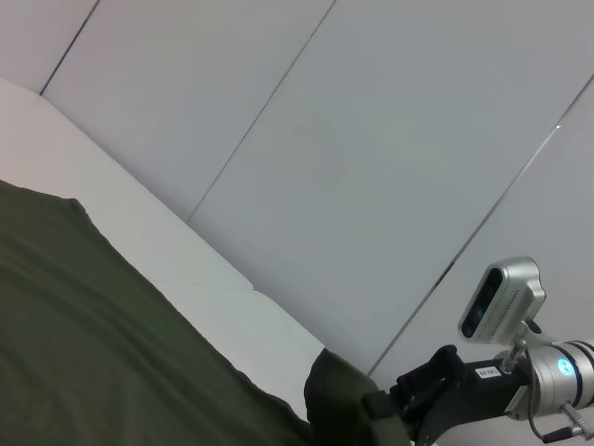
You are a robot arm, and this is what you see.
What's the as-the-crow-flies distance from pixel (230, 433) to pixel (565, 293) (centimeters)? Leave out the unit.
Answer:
52.9
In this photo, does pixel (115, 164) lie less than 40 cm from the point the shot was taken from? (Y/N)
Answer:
N
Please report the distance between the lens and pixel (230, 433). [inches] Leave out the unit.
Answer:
19.4
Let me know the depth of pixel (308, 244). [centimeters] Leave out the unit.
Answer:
97.2
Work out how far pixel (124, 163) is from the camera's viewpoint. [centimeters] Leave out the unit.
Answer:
110.4
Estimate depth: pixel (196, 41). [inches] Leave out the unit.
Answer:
42.3
